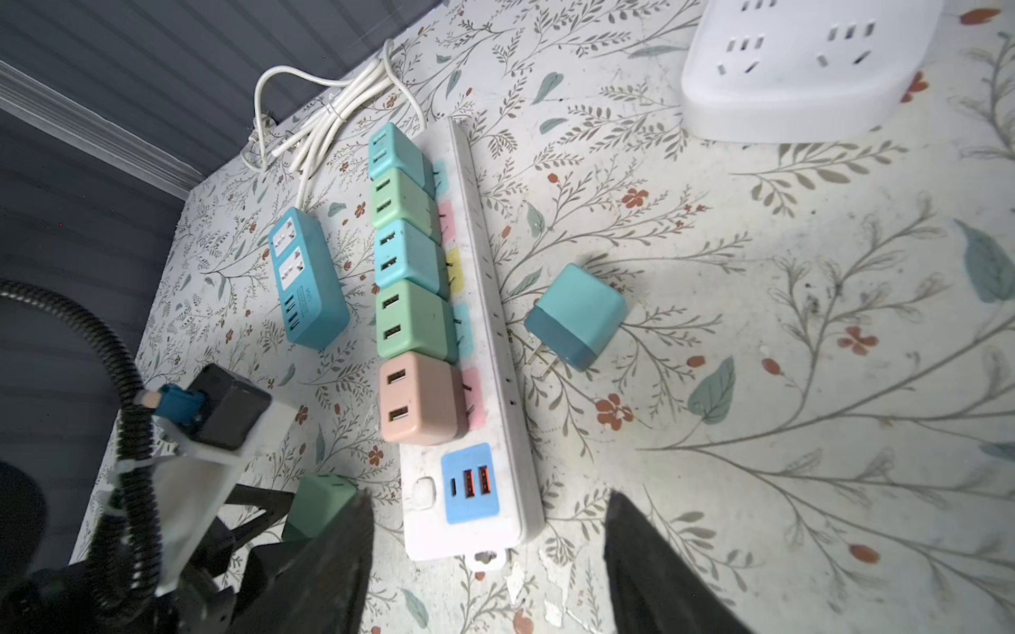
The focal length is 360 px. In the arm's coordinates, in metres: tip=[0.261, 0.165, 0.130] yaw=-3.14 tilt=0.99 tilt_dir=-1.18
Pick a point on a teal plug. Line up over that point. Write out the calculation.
Teal plug: pixel (577, 316)
Going straight down, the gripper lands at: (598, 492)
Error right in the picture ≈ 0.006 m (measured in the arm's xy plane; from this camera angle, the point appears left of the landing spot)
Error up in the picture ≈ 0.084 m
Picture right, in the arm's axes = (cos(yaw), sin(yaw)) = (cos(-3.14), sin(-3.14)) = (-1.000, -0.002)
Picture up, in the arm's axes = (-sin(yaw), cos(yaw)) = (0.002, -1.000)
Move = error right * picture right + error up * picture up = 0.006 * (-1.000, -0.002) + 0.084 * (0.002, -1.000) = (-0.006, -0.084) m
New position = tip + move = (0.261, 0.165) + (-0.006, -0.084) = (0.255, 0.081) m
Distance to move = sqrt((-0.006)^2 + (-0.084)^2) = 0.084 m
Lined up before moving (within 0.02 m)? 0.084 >= 0.02, so no
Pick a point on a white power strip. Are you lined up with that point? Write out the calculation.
White power strip: pixel (492, 329)
Going straight down, the gripper lands at: (598, 492)
Error right in the picture ≈ -0.048 m
Error up in the picture ≈ 0.087 m
Picture right, in the arm's axes = (cos(yaw), sin(yaw)) = (cos(-3.14), sin(-3.14)) = (-1.000, -0.002)
Picture up, in the arm's axes = (-sin(yaw), cos(yaw)) = (0.002, -1.000)
Move = error right * picture right + error up * picture up = -0.048 * (-1.000, -0.002) + 0.087 * (0.002, -1.000) = (0.048, -0.087) m
New position = tip + move = (0.261, 0.165) + (0.048, -0.087) = (0.309, 0.078) m
Distance to move = sqrt(0.048^2 + (-0.087)^2) = 0.099 m
Lined up (within 0.02 m)? 0.099 >= 0.02, so no
